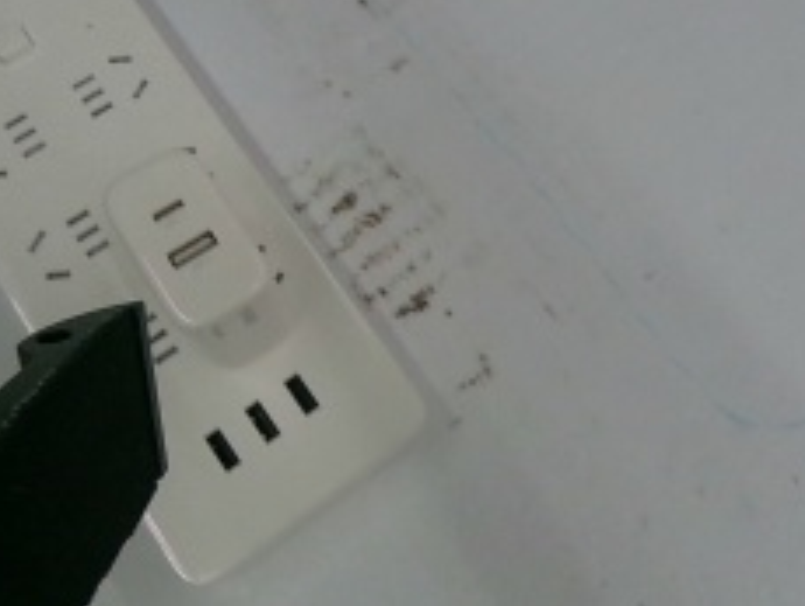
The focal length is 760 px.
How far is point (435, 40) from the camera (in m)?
0.299
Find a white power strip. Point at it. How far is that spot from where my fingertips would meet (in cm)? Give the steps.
Where the fingertips would meet: pixel (496, 327), depth ≈ 11.2 cm
White power strip: pixel (113, 204), depth ≈ 23.8 cm
Forward = object depth - fingertip depth = 23.8 - 11.2 = 12.6 cm
Right of the fingertips ≈ -11.0 cm
Down from the fingertips ≈ -3.1 cm
Straight-line distance = sqrt(forward^2 + right^2 + down^2) = sqrt(12.6^2 + (-11.0)^2 + (-3.1)^2) = 17.0 cm
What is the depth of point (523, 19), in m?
0.303
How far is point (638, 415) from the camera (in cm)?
26.0
